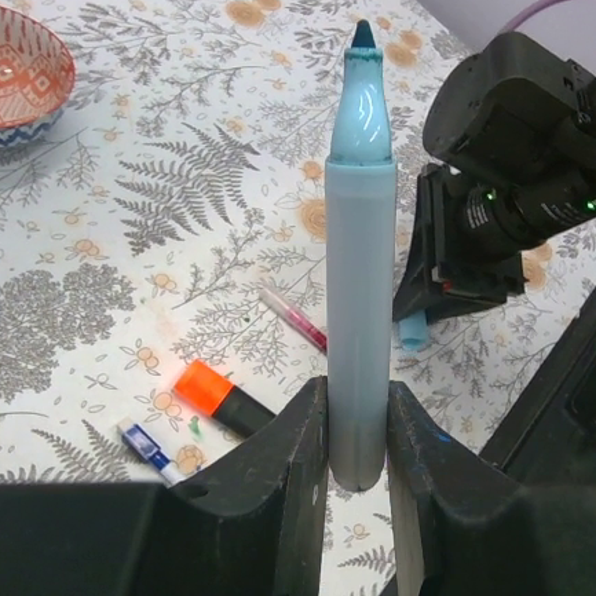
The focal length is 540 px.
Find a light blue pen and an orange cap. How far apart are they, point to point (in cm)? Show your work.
Light blue pen: pixel (362, 172), depth: about 10.1 cm
Orange cap: pixel (200, 386), depth: about 36.3 cm
Gap across the image: about 12.9 cm
Depth gap = 36.3 - 10.1 = 26.2 cm
Distance = sqrt(gap across the image^2 + depth gap^2) = sqrt(12.9^2 + 26.2^2) = 29.2 cm
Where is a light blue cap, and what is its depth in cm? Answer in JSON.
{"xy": [414, 326], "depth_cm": 44.2}
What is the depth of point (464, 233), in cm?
37.3
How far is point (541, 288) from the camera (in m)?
0.55
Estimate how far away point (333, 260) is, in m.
0.11
